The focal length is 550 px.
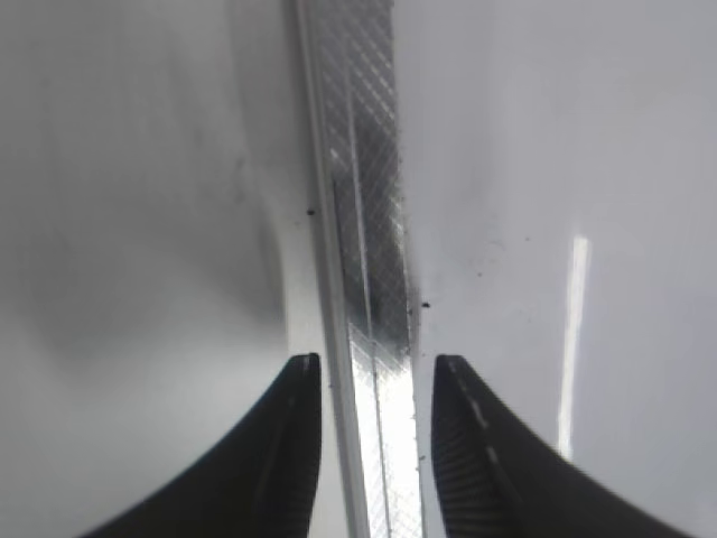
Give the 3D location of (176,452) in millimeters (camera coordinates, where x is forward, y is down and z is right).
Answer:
(144, 52, -47)

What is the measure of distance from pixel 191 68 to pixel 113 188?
0.031 metres

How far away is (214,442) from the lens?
146 millimetres

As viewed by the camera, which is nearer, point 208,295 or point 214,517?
point 214,517

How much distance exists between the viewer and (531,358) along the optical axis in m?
0.164

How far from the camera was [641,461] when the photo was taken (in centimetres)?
19.2

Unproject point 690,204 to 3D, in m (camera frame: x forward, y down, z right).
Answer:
(0.162, -0.013, 0.097)

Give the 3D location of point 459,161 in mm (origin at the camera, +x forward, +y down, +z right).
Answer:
(138, -22, 25)

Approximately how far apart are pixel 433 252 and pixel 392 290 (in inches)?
0.57

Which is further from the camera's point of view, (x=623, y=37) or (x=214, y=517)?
(x=623, y=37)

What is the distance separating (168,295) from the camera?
0.428ft

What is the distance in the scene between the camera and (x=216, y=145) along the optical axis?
0.403ft

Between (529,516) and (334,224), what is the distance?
0.272 ft

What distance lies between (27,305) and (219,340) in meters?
0.042

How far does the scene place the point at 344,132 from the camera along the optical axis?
127 millimetres

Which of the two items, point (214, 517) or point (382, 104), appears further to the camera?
point (382, 104)

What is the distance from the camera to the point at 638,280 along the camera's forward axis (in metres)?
0.166

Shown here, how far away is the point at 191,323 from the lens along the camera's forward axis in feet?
0.440

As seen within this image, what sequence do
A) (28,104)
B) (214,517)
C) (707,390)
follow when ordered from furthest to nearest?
(707,390), (28,104), (214,517)

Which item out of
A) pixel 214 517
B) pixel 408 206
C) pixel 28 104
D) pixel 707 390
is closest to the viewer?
pixel 214 517

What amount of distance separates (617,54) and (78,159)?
0.425 feet

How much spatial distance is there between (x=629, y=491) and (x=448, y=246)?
123mm

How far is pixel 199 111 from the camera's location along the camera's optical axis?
12.0 cm
